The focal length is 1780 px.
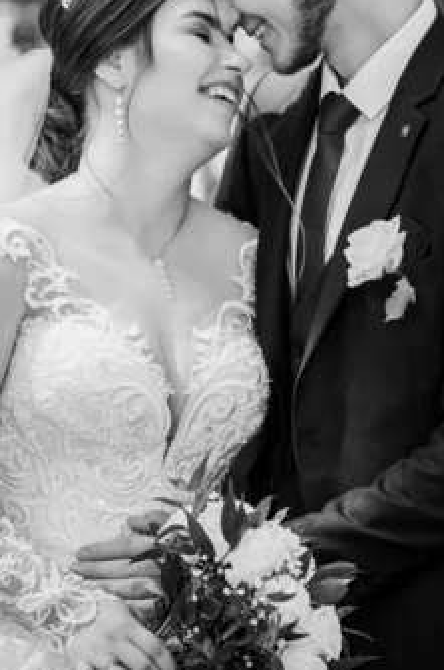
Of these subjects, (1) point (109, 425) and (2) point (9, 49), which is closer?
(1) point (109, 425)

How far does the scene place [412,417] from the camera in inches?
147

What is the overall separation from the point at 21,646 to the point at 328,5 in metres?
1.52

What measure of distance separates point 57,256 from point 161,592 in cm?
79

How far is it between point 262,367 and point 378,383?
33cm

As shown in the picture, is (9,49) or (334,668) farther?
(9,49)

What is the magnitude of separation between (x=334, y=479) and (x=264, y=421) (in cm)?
27

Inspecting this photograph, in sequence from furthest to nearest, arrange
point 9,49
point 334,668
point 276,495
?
point 9,49 > point 276,495 > point 334,668

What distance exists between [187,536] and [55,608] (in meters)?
0.39

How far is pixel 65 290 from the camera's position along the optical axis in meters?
3.76

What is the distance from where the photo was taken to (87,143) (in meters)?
4.10

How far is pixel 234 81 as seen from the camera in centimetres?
390

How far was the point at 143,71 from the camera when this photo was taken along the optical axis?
155 inches

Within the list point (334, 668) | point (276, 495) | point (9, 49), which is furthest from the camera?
point (9, 49)

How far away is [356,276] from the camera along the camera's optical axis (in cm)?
364

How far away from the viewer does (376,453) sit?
3761mm

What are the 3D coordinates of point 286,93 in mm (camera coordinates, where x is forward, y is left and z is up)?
(4482, -162, 608)

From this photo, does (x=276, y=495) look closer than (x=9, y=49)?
Yes

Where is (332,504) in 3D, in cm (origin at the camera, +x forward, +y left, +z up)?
(370, -23, -35)

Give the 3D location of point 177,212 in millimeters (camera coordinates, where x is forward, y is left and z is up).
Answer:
(4075, 101, 280)

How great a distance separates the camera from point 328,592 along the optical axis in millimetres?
3343

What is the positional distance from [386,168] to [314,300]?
33cm

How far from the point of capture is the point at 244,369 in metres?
3.92
